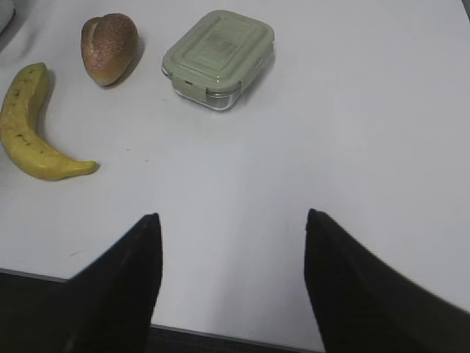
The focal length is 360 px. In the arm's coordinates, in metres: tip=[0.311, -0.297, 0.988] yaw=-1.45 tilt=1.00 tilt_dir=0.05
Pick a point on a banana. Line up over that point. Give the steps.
Banana: at (33, 156)
Where the gripper would land: (202, 336)
Gap right in the image ~ -0.179 m
Gap up in the image ~ 0.169 m
Image right, in the arm's axes = (cos(yaw), sin(yaw)) = (cos(-1.45), sin(-1.45)) = (0.121, -0.993)
Image up, in the arm's axes = (-sin(yaw), cos(yaw)) = (0.993, 0.121)
Move = gap right * image right + gap up * image up = -0.179 * (0.121, -0.993) + 0.169 * (0.993, 0.121) = (0.146, 0.198) m
New position = tip + move = (0.311, -0.297) + (0.146, 0.198) = (0.457, -0.099) m
Length of the move = sqrt(0.146**2 + 0.198**2) = 0.246 m
Already lined up (within 0.02 m)? 0.246 >= 0.02, so no
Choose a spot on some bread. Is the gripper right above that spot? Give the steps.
Bread: at (110, 37)
Where the gripper would land: (202, 336)
Gap right in the image ~ -0.124 m
Gap up in the image ~ 0.336 m
Image right, in the arm's axes = (cos(yaw), sin(yaw)) = (cos(-1.45), sin(-1.45)) = (0.121, -0.993)
Image up, in the arm's axes = (-sin(yaw), cos(yaw)) = (0.993, 0.121)
Move = gap right * image right + gap up * image up = -0.124 * (0.121, -0.993) + 0.336 * (0.993, 0.121) = (0.319, 0.164) m
New position = tip + move = (0.311, -0.297) + (0.319, 0.164) = (0.630, -0.133) m
Length of the move = sqrt(0.319**2 + 0.164**2) = 0.359 m
Lined up (within 0.02 m)? 0.359 >= 0.02, so no
